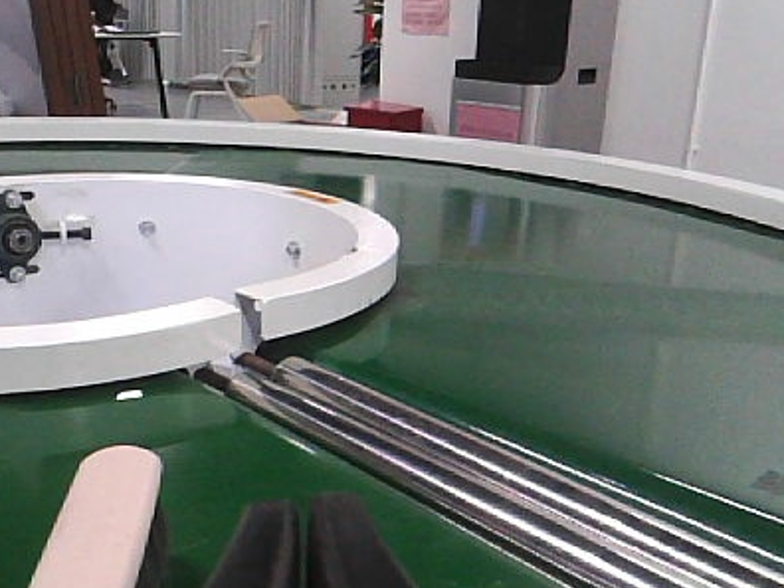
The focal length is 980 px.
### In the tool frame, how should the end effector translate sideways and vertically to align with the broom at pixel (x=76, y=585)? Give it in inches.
3.0 in left / 5.4 in down

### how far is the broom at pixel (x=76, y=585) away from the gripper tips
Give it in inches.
roughly 9.6 in

